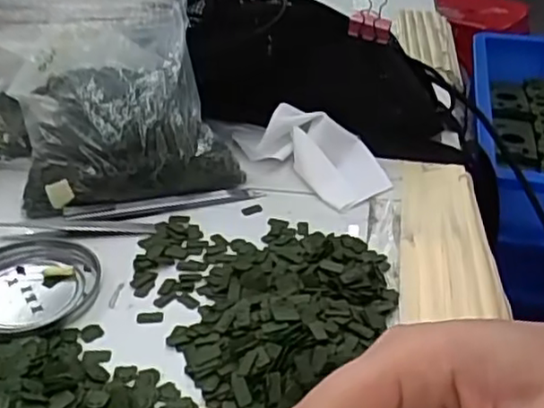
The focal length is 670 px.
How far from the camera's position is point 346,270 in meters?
0.402

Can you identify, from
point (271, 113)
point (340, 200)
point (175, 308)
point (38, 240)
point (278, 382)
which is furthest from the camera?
point (271, 113)

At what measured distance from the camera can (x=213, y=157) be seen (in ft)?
1.571

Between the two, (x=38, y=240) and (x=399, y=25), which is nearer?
(x=38, y=240)

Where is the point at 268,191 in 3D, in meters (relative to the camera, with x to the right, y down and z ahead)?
(-0.002, -0.009, 0.494)

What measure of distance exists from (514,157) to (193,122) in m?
0.362

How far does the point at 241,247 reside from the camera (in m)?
0.435

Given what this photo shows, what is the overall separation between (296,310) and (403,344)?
17.9 centimetres

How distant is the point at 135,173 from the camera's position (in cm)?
45.8

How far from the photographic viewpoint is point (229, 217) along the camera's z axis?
0.465m

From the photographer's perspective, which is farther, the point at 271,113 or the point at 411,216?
the point at 271,113

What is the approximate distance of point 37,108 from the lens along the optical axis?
18.39 inches

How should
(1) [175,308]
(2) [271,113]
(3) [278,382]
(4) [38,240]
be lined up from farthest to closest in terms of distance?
(2) [271,113]
(4) [38,240]
(1) [175,308]
(3) [278,382]

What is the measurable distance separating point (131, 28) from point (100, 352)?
244 mm

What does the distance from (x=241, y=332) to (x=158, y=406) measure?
0.180 feet

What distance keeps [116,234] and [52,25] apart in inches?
6.50

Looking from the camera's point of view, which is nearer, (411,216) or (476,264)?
(476,264)

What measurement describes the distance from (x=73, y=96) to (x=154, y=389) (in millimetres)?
215

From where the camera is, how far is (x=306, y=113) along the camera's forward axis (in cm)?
51.7

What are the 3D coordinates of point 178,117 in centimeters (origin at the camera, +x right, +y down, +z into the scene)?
(-6.4, -6.0, 46.9)

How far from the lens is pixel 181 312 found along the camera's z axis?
388mm

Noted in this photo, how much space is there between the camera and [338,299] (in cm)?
37.7

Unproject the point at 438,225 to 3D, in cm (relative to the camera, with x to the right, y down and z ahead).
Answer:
(11.4, 1.5, 45.3)
